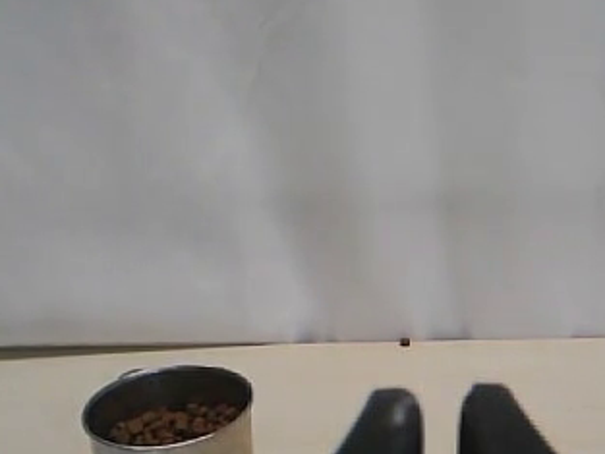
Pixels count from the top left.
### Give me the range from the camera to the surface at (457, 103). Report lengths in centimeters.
66.8

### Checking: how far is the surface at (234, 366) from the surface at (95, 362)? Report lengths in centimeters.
10.4

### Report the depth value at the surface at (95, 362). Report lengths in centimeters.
72.3

